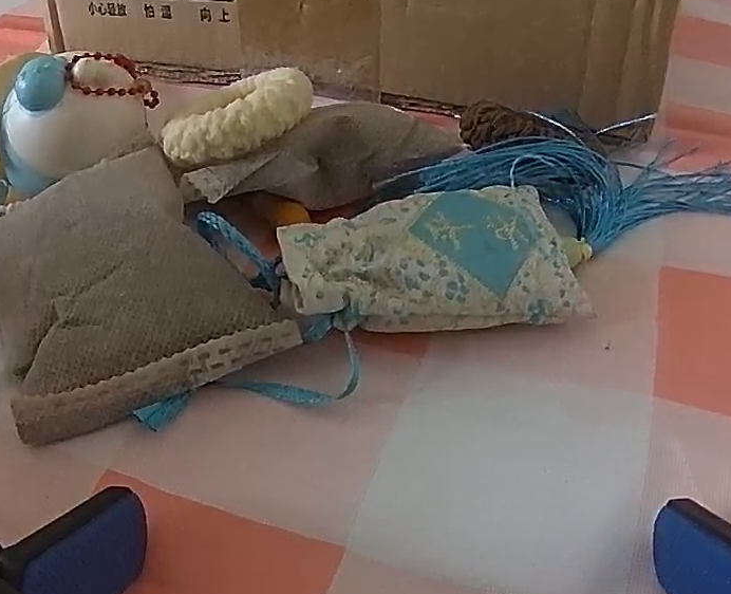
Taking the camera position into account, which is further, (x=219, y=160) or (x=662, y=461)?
(x=219, y=160)

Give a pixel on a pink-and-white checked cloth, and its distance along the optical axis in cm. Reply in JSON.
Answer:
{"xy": [514, 442], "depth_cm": 17.0}

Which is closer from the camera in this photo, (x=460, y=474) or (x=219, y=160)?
(x=460, y=474)

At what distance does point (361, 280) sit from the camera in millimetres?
182

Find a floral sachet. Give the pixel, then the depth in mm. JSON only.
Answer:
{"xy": [451, 262], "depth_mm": 186}

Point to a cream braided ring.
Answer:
(240, 119)

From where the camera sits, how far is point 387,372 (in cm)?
18.6

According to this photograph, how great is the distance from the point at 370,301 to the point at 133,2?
0.187 m

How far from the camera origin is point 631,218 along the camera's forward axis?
234mm

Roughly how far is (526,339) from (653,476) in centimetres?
4.9

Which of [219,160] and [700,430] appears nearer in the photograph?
[700,430]

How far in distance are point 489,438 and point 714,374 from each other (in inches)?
2.47

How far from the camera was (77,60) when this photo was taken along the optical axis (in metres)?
0.210

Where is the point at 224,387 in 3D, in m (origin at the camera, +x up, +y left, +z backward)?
(-0.021, 0.033, -0.182)

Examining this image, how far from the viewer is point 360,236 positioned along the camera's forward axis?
189mm

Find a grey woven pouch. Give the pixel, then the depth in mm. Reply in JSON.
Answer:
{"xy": [113, 283], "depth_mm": 181}

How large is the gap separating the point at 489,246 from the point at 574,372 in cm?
3.7

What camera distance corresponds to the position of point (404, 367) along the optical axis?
0.617 ft

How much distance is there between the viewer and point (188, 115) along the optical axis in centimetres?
22.4

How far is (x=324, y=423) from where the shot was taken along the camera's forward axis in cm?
17.5

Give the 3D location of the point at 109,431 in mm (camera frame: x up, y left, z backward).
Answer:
(-30, 59, -171)
